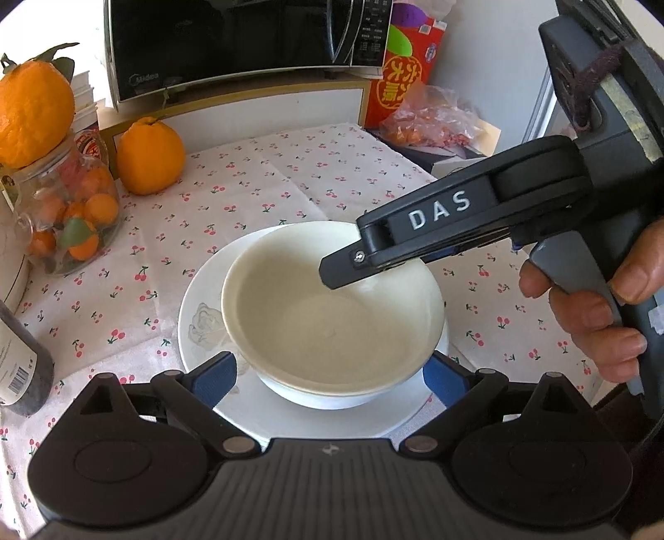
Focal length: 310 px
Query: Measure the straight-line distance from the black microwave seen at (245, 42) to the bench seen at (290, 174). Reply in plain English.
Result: The distance of the black microwave seen at (245, 42) from the bench seen at (290, 174) is about 213 millimetres.
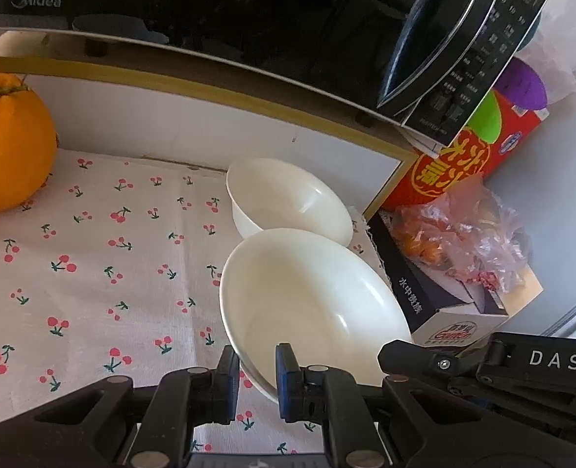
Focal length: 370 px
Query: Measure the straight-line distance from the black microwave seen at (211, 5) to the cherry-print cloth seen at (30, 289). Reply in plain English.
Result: The distance of the black microwave seen at (211, 5) from the cherry-print cloth seen at (30, 289) is about 228 millimetres.
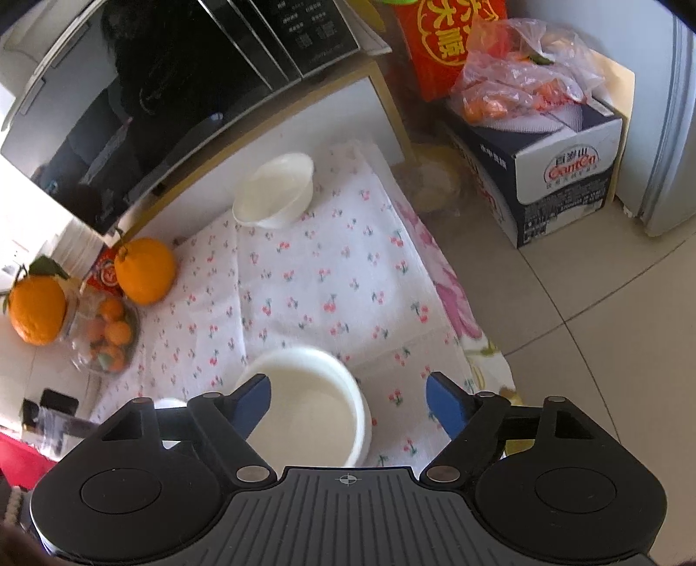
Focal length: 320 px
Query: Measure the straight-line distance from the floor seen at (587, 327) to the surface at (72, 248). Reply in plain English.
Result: The distance of the floor seen at (587, 327) from the surface at (72, 248) is about 863 millimetres.
